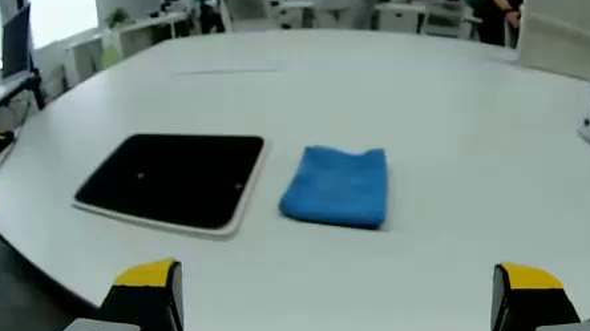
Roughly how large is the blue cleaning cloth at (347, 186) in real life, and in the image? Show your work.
Actual size: about 9.1 cm
Edge pixels: (289, 184), (385, 188)
Size in the image = sqrt((385 - 289)^2 + (188 - 184)^2) = 96 px
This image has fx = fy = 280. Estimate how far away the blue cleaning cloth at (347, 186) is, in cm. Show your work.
Distance = focal length * actual size / size in the image = 280 * 9.1 / 96 = 26.5 cm
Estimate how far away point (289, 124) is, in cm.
39.8
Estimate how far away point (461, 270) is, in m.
0.189
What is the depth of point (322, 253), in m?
0.213
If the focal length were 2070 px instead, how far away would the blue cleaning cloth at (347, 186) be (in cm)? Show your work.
Distance = focal length * actual size / size in the image = 2070 * 9.1 / 96 = 196.2 cm
